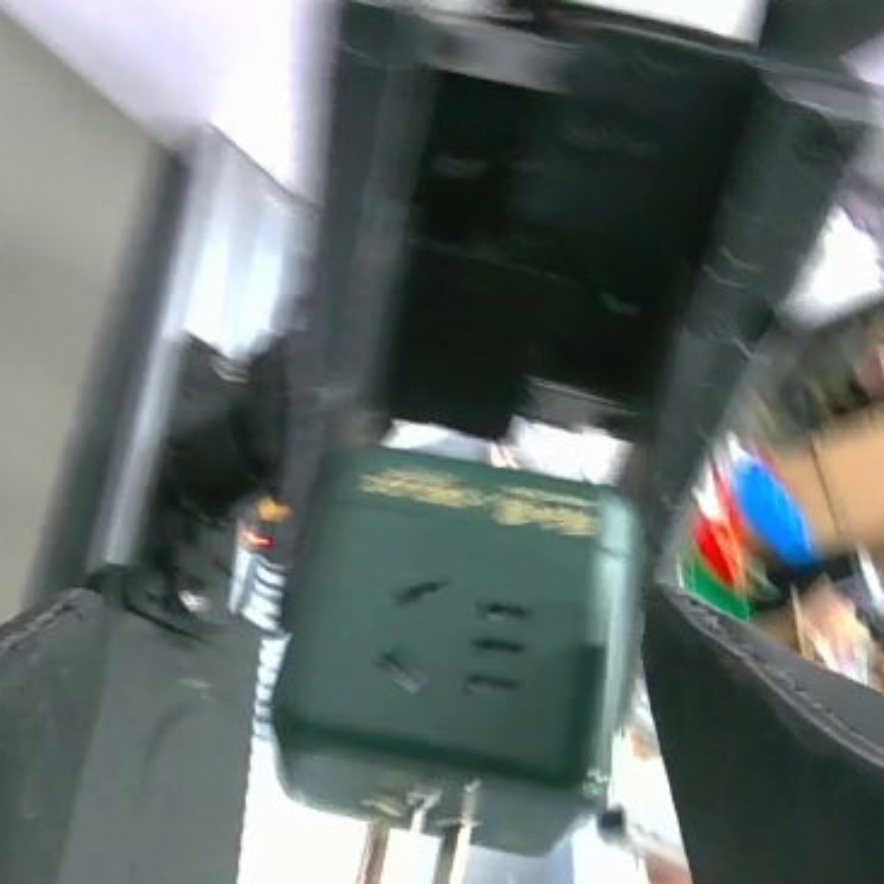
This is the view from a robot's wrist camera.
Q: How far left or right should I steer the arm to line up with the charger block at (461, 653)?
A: In the left-right direction, the charger block at (461, 653) is displaced from the claw by 1.5 centimetres right.
